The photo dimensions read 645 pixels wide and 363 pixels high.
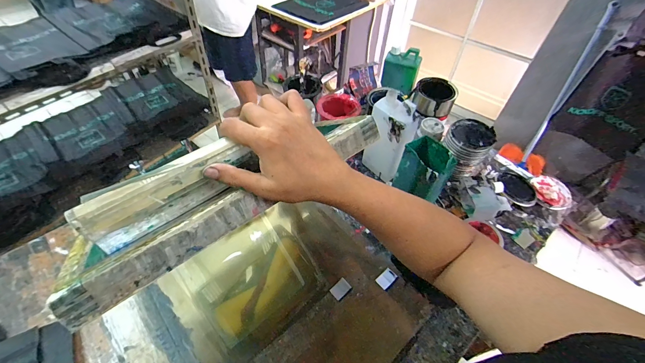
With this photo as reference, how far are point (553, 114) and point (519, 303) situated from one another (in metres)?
1.823

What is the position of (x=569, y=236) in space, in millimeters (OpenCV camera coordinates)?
(1365, 302, 1631)

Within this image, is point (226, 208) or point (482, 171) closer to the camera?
point (226, 208)

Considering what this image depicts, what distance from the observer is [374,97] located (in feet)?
2.574

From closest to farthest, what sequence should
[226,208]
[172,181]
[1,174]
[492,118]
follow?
[172,181] < [226,208] < [1,174] < [492,118]

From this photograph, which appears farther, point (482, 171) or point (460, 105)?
point (460, 105)

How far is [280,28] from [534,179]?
1547mm

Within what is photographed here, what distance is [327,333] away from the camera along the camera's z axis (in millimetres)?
559

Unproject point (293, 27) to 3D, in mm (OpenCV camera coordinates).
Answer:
(-167, -882, 1691)

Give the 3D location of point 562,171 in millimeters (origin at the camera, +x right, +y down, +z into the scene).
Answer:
(1520, -65, 1872)

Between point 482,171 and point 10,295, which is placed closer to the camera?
point 10,295

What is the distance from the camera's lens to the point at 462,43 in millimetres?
2015

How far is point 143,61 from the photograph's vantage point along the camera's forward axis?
1.119 meters

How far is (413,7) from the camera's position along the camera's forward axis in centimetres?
207.2

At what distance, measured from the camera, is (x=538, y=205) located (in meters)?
0.749

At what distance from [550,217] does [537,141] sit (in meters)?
1.363

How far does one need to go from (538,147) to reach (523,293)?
77.61 inches

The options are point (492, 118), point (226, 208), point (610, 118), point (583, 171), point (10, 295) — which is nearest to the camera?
point (226, 208)

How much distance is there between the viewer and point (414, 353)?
539 millimetres

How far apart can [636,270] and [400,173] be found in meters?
1.893

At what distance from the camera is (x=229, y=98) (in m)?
2.387

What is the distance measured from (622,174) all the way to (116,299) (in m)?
2.165

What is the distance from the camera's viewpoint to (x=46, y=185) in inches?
46.98
